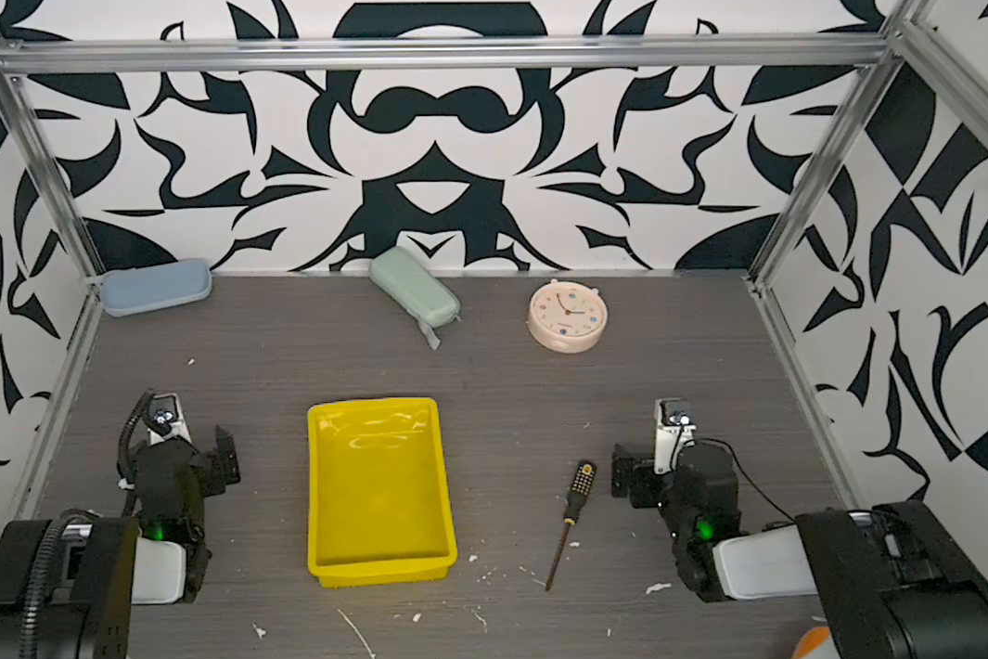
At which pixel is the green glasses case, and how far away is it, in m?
(432, 307), 1.154 m
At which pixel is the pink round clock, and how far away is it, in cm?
(565, 317), 114.3 cm
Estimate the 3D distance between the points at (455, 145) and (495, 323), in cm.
29.5
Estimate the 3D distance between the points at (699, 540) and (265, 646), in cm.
51.6
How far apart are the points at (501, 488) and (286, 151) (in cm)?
60.7
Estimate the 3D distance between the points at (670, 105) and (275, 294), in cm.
69.1
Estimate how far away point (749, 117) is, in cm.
105.5
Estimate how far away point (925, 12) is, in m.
0.895
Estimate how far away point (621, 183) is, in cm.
114.7
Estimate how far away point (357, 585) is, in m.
0.886
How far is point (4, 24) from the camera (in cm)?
93.7
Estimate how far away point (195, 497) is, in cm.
76.9
